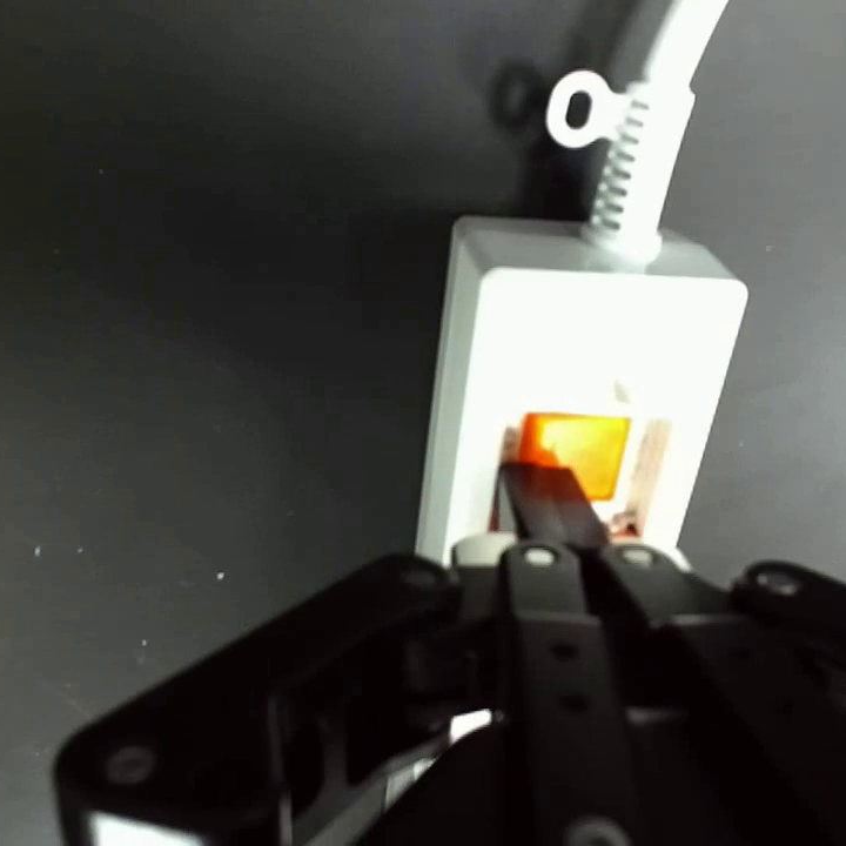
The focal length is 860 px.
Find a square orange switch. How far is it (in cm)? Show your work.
Position in the image: (588, 452)
Edges: (516, 438), (623, 462)
Span in pixels = sqrt((623 - 516)^2 + (462 - 438)^2) = 110 px
True span: about 2.2 cm
Depth = focal length * true span / span in pixels = 860 * 2.2 / 110 = 17.2 cm
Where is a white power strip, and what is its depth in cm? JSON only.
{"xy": [604, 342], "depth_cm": 16.1}
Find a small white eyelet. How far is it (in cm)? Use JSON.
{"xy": [598, 114], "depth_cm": 16.7}
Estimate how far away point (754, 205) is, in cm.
18.6
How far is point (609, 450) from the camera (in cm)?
17.0
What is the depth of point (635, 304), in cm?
15.7
